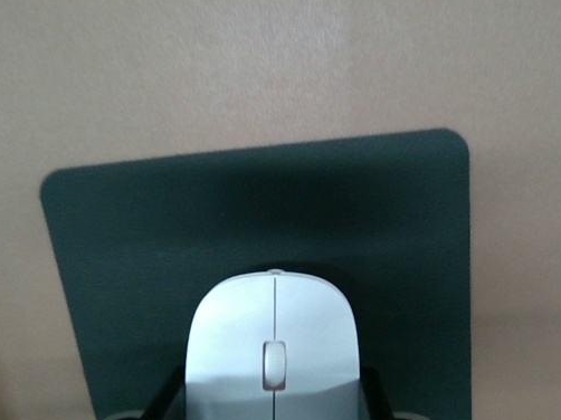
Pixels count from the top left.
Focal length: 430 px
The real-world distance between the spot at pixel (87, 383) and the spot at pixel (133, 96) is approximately 12.0 centimetres.
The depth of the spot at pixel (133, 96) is 16.1 centimetres.
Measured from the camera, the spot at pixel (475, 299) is 17.2 centimetres away.
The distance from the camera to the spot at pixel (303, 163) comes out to 16.3 centimetres.
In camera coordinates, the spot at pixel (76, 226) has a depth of 17.0 centimetres.
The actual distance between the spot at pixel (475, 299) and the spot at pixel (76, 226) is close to 16.2 centimetres.
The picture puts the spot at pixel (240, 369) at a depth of 14.5 centimetres.
